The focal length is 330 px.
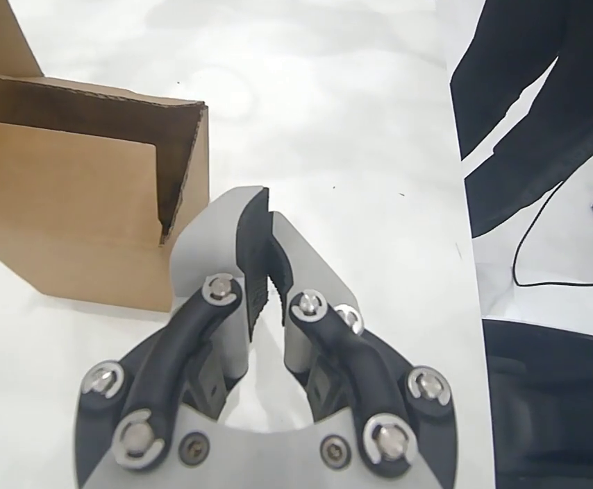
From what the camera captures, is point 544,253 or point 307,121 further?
point 544,253

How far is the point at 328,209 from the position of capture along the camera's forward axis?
0.239 metres

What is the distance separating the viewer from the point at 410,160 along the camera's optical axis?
0.280 meters

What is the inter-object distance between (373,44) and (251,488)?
410mm

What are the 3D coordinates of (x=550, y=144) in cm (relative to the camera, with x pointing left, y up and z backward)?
(-49.4, 19.3, -65.3)

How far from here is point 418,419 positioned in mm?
72

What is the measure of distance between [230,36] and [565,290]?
774mm

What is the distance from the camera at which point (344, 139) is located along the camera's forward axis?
27.6 centimetres

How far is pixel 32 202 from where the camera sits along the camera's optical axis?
0.105 meters

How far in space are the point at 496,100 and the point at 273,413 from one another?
2.845ft

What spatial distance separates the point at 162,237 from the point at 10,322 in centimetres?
12.2

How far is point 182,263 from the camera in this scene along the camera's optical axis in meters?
0.092

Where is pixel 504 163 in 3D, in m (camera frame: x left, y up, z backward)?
(-0.465, 0.182, -0.760)

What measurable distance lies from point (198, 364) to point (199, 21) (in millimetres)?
364

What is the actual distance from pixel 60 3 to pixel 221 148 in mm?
259

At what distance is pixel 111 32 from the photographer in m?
0.284

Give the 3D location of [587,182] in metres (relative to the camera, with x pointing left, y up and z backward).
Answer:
(-1.281, 0.272, -1.488)

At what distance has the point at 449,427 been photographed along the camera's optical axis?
0.072m

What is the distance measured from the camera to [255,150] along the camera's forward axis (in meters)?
0.252

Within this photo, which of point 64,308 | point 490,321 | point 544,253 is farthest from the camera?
point 544,253

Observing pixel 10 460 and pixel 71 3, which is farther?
pixel 71 3

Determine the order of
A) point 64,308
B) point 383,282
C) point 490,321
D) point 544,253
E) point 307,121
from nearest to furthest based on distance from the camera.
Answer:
point 64,308, point 383,282, point 307,121, point 490,321, point 544,253
